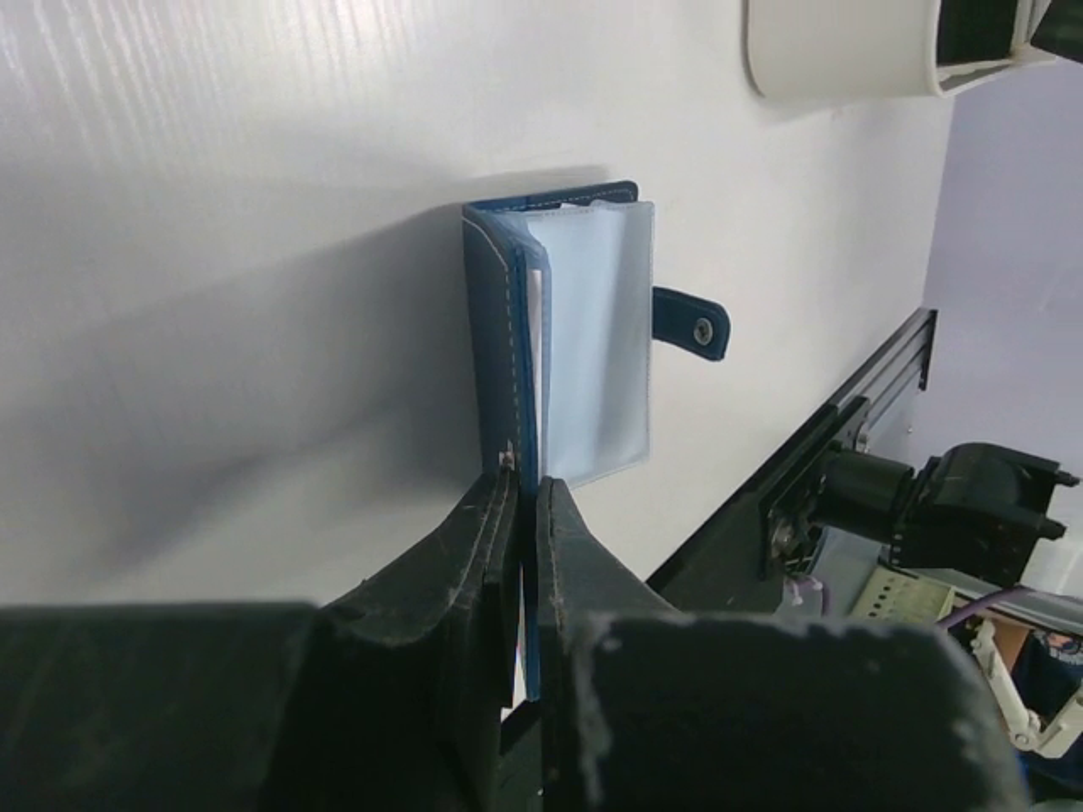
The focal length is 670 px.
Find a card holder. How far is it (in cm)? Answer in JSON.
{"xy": [569, 308], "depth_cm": 19.0}
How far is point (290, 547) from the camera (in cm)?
18.1
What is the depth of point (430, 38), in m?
0.175
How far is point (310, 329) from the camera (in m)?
0.170
